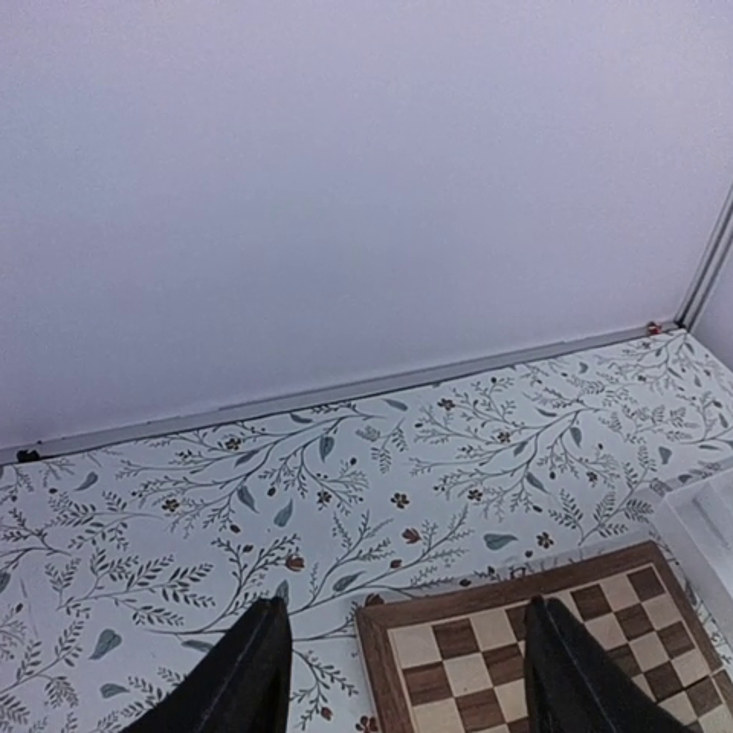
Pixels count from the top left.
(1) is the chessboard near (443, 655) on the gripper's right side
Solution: yes
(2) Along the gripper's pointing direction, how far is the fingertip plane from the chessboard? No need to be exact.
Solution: about 15 centimeters
